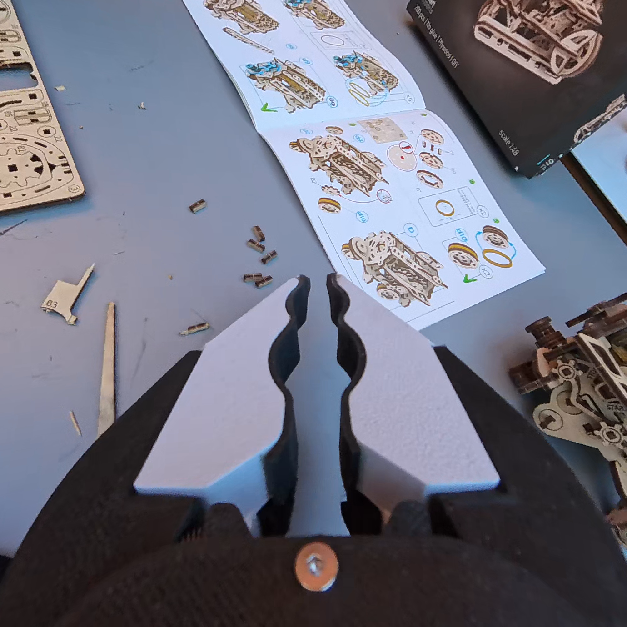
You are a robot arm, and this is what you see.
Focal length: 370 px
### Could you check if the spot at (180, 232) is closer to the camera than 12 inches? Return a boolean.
true

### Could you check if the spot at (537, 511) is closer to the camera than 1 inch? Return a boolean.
false

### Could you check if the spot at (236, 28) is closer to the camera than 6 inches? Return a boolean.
false

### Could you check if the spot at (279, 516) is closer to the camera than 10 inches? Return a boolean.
true

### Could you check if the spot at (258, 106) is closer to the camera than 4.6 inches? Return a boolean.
false

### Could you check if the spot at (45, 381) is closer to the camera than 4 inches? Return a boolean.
false

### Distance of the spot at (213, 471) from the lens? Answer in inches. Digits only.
2.6

